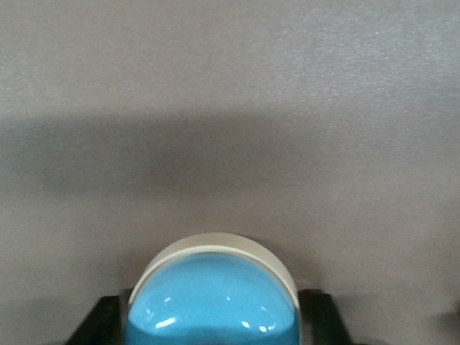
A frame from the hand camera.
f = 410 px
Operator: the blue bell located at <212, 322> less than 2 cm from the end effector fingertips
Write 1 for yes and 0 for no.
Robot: 0
